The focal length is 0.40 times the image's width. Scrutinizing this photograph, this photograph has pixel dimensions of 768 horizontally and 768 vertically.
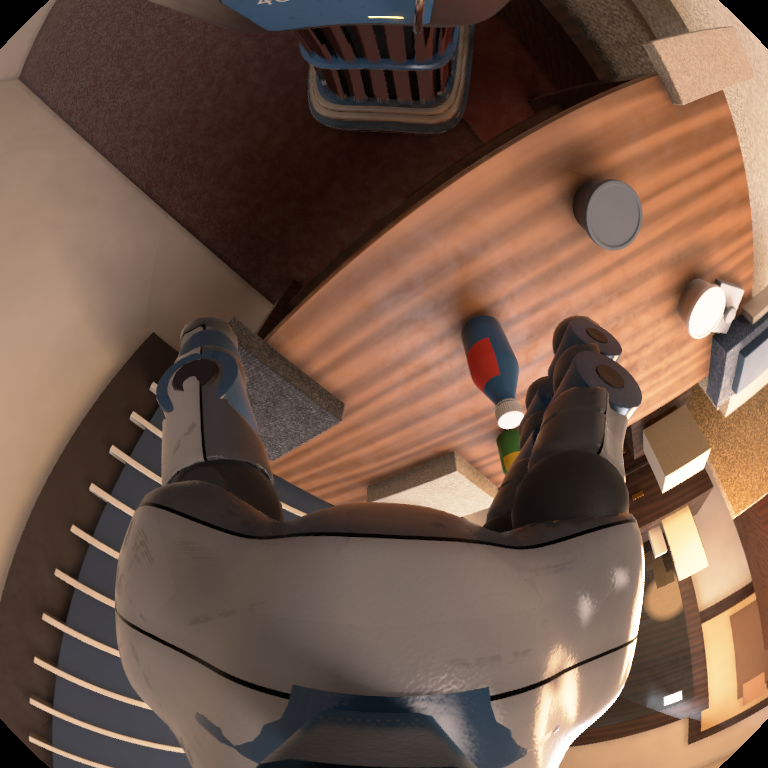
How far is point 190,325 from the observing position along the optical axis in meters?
0.099

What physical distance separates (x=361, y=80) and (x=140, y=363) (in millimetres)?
887

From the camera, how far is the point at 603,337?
8.4 centimetres

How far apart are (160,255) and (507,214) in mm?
1146

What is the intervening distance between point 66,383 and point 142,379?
22.4 cm

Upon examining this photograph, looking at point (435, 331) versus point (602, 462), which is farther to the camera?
point (435, 331)

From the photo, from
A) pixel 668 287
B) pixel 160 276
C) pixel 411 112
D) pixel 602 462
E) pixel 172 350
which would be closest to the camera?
pixel 602 462

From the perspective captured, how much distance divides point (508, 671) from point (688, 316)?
2.063 feet

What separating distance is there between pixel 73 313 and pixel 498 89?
1.471m

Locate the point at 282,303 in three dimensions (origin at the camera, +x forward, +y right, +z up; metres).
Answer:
(1.047, -0.368, 0.292)

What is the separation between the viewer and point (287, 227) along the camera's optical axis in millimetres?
1035

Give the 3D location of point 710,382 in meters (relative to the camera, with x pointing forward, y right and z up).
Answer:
(0.469, 0.844, 0.004)

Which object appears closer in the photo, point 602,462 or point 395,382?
point 602,462

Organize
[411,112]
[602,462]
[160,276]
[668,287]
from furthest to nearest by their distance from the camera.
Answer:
[160,276]
[411,112]
[668,287]
[602,462]

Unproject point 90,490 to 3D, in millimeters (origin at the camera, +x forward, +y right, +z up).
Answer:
(409, -621, -225)

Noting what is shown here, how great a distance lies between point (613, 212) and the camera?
0.847 ft

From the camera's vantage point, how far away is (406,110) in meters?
0.585

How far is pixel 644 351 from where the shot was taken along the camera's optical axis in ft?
1.480

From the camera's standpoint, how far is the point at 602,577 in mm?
30

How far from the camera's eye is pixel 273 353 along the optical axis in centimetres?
48.7

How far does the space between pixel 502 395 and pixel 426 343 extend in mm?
174

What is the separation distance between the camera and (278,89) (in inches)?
25.95

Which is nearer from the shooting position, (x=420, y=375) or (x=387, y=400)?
(x=420, y=375)
